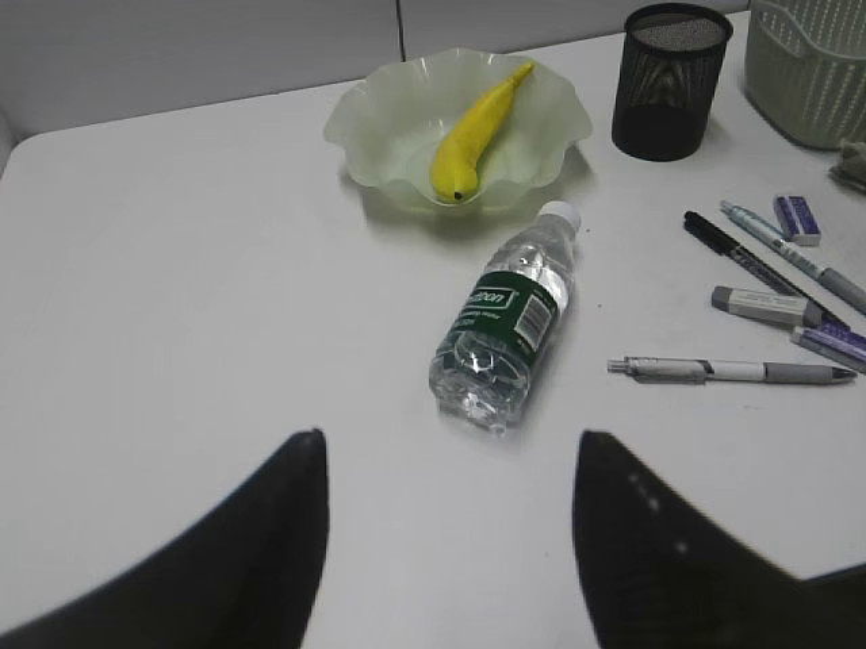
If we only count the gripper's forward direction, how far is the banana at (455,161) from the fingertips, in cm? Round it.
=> About 40 cm
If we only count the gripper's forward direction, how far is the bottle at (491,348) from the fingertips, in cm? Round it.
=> About 24 cm
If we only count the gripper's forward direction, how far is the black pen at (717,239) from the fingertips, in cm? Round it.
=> About 37 cm
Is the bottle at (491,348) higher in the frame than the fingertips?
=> Yes
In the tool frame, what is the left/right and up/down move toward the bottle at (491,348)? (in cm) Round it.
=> 3 cm to the right; 9 cm down
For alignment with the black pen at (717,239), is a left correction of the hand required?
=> No
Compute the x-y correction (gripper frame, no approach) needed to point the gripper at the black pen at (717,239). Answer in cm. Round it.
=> 20 cm to the right; 6 cm down
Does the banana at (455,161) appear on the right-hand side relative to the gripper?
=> Yes
